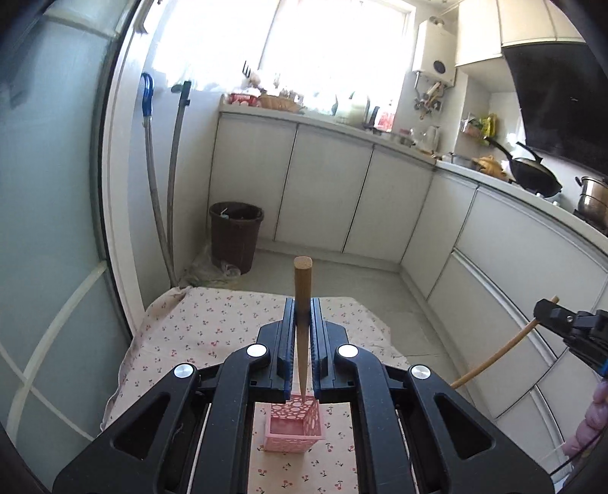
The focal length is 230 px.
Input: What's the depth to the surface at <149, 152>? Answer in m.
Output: 0.425 metres.
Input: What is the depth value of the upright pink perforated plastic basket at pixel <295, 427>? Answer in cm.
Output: 30.5 centimetres.
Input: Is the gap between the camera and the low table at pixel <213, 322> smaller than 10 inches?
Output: No.
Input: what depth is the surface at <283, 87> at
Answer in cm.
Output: 140.2 centimetres.
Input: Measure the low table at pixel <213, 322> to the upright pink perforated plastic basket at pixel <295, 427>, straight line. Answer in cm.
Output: 29.1 centimetres.
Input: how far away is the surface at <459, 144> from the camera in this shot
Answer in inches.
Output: 49.8 inches.
